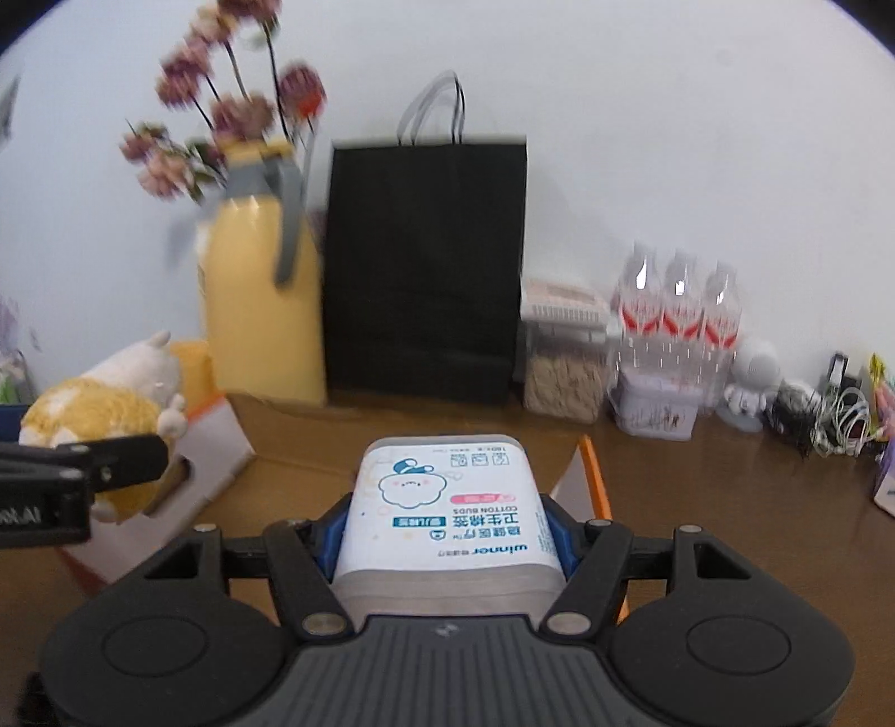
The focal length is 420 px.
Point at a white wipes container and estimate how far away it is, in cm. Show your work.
Position in the image: (446, 528)
Edge pixels: (344, 532), (549, 530)
Apparent size = √((549 − 344)² + (532 − 530)²) = 205 px
Actual size ≈ 5.2 cm
Distance from the camera = focal length × actual size / apparent size = 420 × 5.2 / 205 = 10.7 cm
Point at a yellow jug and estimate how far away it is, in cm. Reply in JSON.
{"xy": [259, 266], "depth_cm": 37.4}
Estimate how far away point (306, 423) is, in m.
0.354
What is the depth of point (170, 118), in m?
0.545
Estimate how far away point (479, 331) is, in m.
0.495
